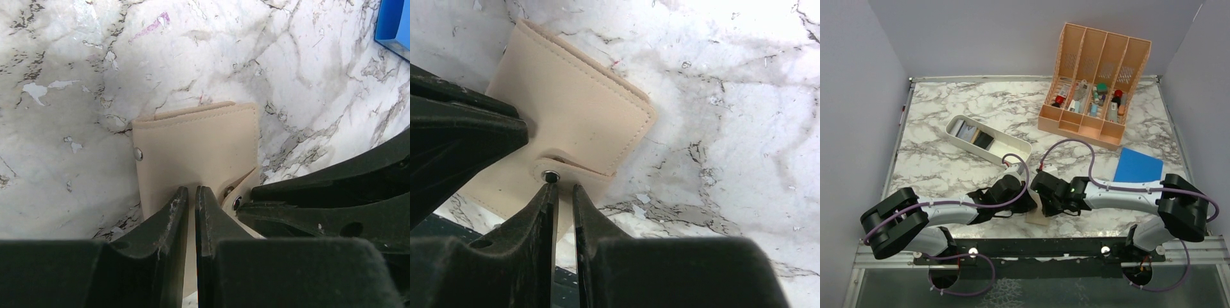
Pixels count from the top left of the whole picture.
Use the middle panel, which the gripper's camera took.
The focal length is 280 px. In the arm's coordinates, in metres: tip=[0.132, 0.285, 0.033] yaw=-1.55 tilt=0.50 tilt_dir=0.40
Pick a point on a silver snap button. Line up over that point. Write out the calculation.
Silver snap button: pixel (549, 174)
Where the gripper would land: (565, 187)
Offset right in the image ≈ -0.008 m
Offset up in the image ≈ 0.008 m
Image right, in the arm's axes = (cos(yaw), sin(yaw)) = (cos(-1.55), sin(-1.55)) = (0.021, -1.000)
Image up, in the arm's axes = (-sin(yaw), cos(yaw)) = (1.000, 0.021)
Move = offset right × image right + offset up × image up = -0.008 × (0.021, -1.000) + 0.008 × (1.000, 0.021) = (0.008, 0.008) m
Goal = tip + move = (0.132, 0.285) + (0.008, 0.008) = (0.140, 0.293) m
Distance to move = √(0.008² + 0.008²) = 0.011 m
Already lined up (within 0.02 m)? 0.011 < 0.02, so yes
